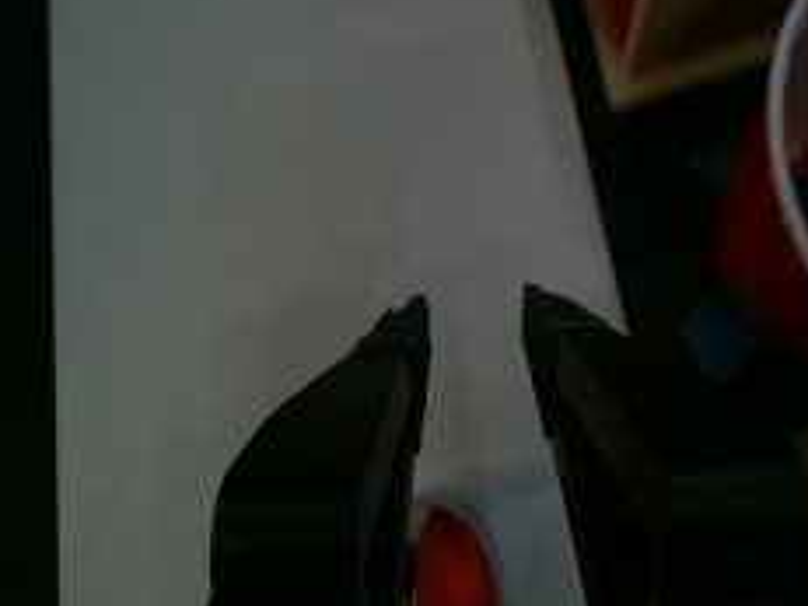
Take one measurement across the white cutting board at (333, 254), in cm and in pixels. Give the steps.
Physical size ≈ 27.1 cm
Edge pixels: (58, 259), (607, 250)
Apparent size = sqrt((607 - 58)^2 + (259 - 250)^2) = 549 px
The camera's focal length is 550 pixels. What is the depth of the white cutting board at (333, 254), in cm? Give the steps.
Distance from the camera = focal length * physical size / apparent size = 550 * 27.1 / 549 = 27.1 cm
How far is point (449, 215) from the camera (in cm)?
24.8
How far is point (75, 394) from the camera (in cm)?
26.2
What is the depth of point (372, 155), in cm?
26.0
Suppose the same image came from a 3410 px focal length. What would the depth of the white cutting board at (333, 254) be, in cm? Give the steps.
Distance from the camera = focal length * physical size / apparent size = 3410 * 27.1 / 549 = 168.3 cm
